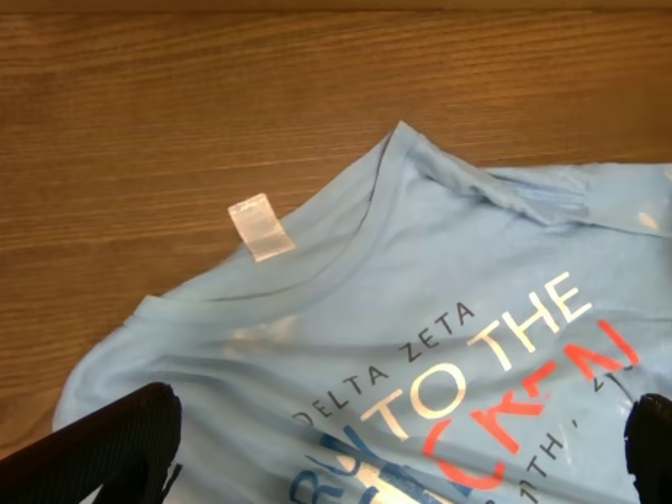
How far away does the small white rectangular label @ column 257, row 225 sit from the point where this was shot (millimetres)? Roughly 321 millimetres
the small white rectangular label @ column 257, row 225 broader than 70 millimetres No
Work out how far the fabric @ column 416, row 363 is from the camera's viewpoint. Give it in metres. Roughly 0.319 metres
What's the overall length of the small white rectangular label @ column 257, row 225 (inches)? Roughly 1.7 inches
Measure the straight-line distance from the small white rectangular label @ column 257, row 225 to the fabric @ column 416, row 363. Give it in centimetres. Roughly 14.2 centimetres
